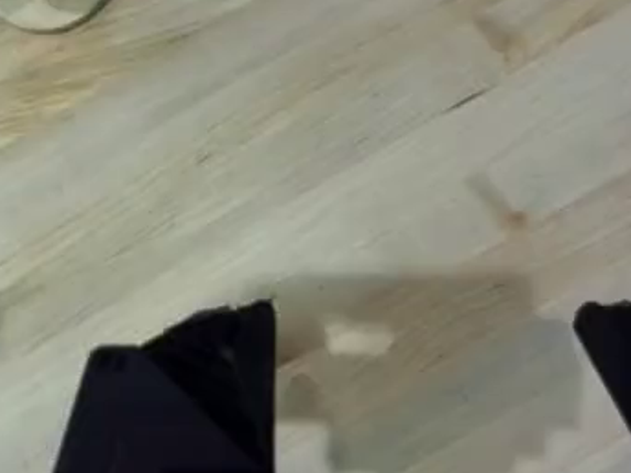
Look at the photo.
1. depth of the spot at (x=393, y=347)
0.422 m
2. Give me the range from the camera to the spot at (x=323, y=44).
0.460 m
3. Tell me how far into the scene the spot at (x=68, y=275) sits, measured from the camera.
0.441 m
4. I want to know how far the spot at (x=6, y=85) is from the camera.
0.468 m
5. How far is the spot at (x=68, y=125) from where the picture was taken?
0.460 m
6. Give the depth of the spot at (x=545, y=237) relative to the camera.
0.429 m
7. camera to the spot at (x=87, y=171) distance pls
0.454 m
